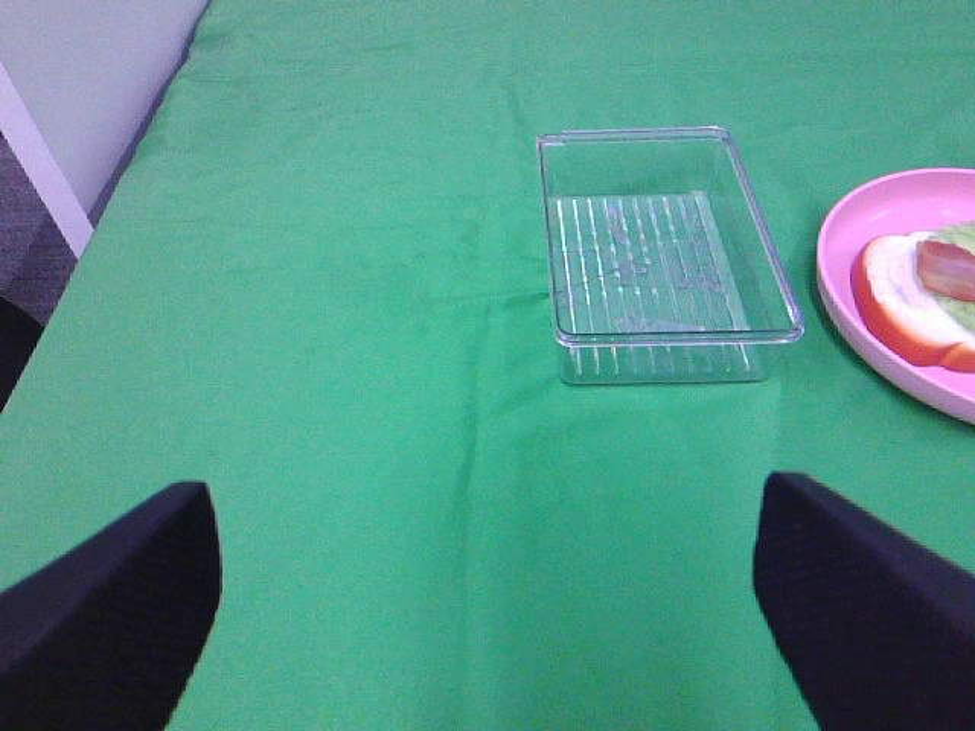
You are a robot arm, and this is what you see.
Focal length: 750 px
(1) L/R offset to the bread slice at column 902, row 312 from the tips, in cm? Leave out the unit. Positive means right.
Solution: +24.9
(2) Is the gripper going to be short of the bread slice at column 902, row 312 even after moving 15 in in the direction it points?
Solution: No.
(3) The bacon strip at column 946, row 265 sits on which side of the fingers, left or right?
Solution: right
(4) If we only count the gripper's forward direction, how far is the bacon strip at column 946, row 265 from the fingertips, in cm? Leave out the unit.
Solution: 33.5
